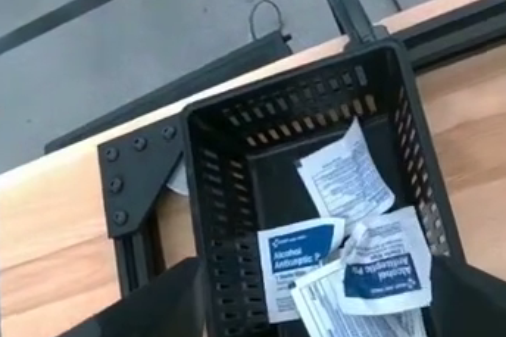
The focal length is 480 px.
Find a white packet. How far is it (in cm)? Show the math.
Pixel: (352, 194)
Edge pixels: (328, 146), (363, 216)
Apparent span = √((363 − 328)² + (216 − 146)²) = 78 px
True span ≈ 4.3 cm
Depth = focal length × true span ÷ apparent span = 480 × 4.3 ÷ 78 = 26.5 cm
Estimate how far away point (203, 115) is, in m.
0.24
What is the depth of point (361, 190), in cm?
24.8
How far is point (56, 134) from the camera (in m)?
1.47
